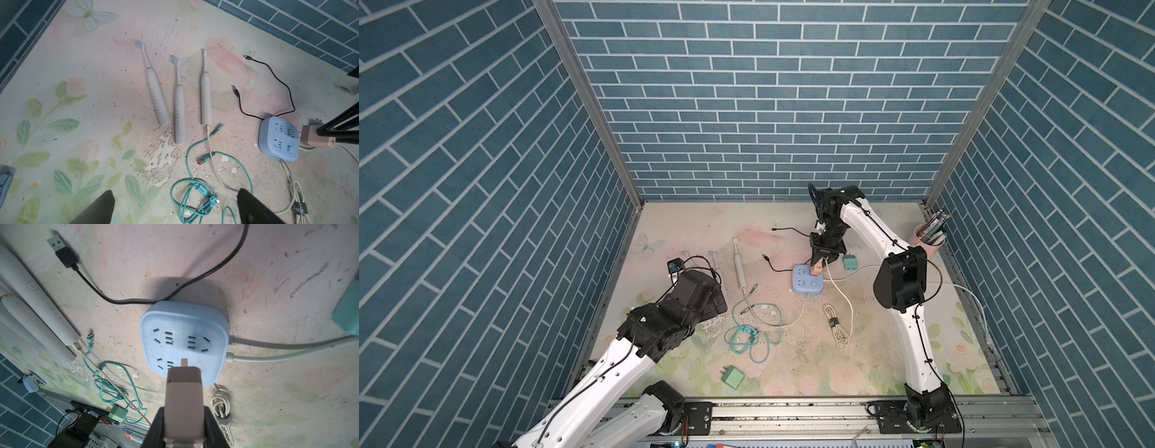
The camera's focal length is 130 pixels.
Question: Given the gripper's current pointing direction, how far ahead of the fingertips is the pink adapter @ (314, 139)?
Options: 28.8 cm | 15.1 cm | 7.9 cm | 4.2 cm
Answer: 15.1 cm

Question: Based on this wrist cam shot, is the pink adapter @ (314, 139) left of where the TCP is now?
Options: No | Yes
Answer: No

